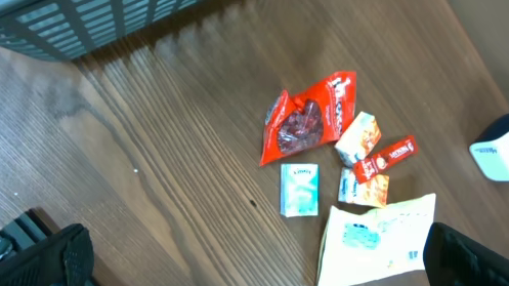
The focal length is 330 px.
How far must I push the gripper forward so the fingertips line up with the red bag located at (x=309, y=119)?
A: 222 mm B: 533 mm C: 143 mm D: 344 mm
D: 344 mm
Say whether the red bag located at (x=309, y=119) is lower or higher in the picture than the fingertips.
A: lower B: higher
B: higher
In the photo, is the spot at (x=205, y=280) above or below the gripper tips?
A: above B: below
B: below
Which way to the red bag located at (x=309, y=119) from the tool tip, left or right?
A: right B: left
A: right
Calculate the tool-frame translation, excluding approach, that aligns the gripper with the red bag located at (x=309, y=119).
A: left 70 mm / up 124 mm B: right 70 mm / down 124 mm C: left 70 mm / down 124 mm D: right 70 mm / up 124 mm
B: right 70 mm / down 124 mm
